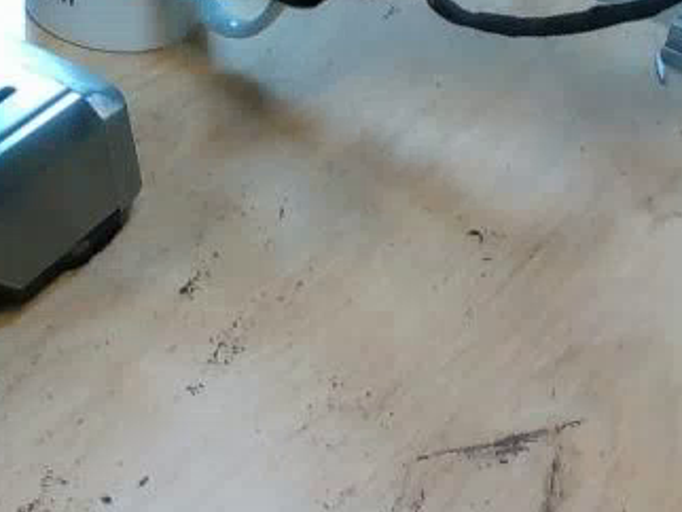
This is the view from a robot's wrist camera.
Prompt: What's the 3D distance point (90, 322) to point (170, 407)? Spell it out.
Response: forty-five millimetres

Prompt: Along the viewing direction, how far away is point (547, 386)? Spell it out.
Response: four hundred forty-five millimetres

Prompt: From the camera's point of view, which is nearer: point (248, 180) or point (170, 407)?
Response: point (170, 407)

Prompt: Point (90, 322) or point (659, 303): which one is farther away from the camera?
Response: point (659, 303)

